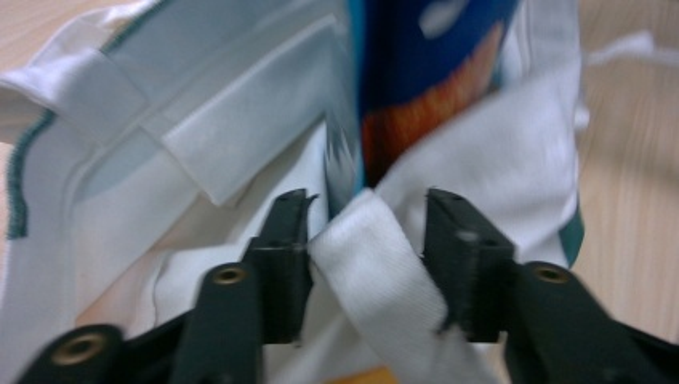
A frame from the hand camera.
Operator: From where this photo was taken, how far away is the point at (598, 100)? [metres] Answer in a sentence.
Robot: The distance between the lens and the point at (598, 100) is 0.251 metres.
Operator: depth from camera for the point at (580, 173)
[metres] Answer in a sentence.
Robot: From the lens, the point at (580, 173) is about 0.215 metres away.
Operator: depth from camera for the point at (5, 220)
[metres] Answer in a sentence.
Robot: In this image, the depth of the point at (5, 220) is roughly 0.191 metres.
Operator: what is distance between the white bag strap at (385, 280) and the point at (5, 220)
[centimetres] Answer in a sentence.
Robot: The white bag strap at (385, 280) and the point at (5, 220) are 22.3 centimetres apart.
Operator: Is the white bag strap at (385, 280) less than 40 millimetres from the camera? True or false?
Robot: False
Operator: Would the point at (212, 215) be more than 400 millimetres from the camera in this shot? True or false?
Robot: False
